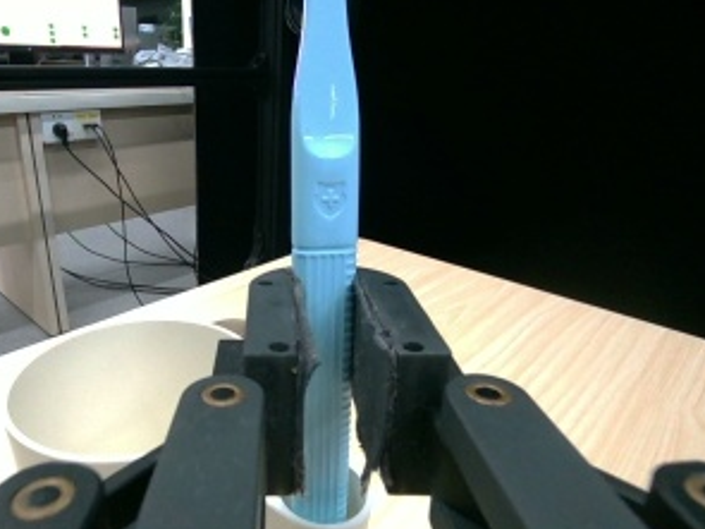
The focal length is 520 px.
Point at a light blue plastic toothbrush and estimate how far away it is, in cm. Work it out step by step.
Pixel: (326, 101)
Opposite edges: (293, 255), (355, 256)
Size in the image = sqrt((355 - 293)**2 + (256 - 255)**2) = 62 px
Physical size ~ 1.2 cm
Distance = focal length * physical size / size in the image = 520 * 1.2 / 62 = 10.1 cm
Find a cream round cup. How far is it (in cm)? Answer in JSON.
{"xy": [94, 396], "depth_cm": 18.8}
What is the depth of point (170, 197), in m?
1.76
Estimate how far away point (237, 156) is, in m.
1.41
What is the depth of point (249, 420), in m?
0.07
